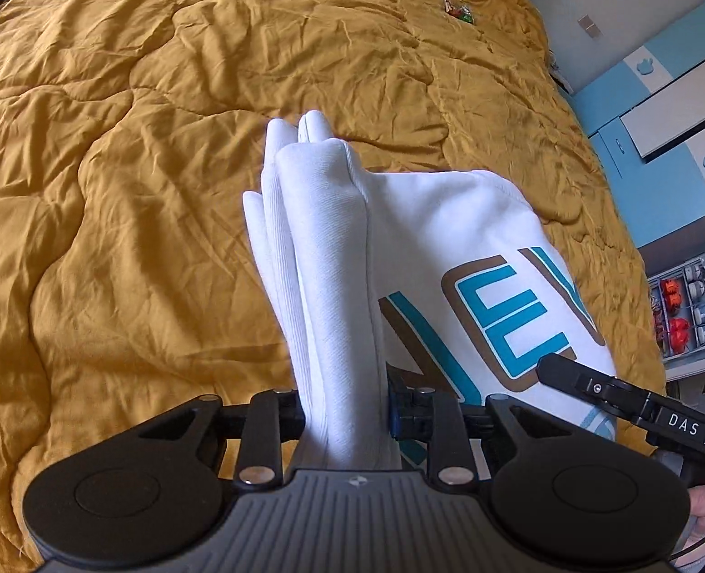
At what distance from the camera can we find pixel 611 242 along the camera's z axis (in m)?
0.56

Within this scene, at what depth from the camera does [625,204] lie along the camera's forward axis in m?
1.39

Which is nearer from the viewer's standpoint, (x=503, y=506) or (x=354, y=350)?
(x=503, y=506)

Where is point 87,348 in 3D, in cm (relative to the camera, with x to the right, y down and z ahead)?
(-13.9, 3.1, 13.6)

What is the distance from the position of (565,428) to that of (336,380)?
0.07 meters

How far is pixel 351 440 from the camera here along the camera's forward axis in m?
0.10

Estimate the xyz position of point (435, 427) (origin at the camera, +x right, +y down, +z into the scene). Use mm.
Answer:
(21, 36, 79)

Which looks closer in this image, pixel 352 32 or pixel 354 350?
pixel 354 350

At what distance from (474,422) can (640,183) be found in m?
2.04

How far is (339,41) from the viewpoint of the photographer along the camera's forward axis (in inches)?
13.49

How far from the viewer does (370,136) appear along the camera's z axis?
311 mm

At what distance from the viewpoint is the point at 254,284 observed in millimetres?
205

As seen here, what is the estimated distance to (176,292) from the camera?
179 mm

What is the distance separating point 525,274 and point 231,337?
0.634 feet

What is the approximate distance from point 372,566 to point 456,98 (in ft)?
1.68

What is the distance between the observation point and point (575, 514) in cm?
3.8

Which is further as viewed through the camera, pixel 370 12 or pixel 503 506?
pixel 370 12
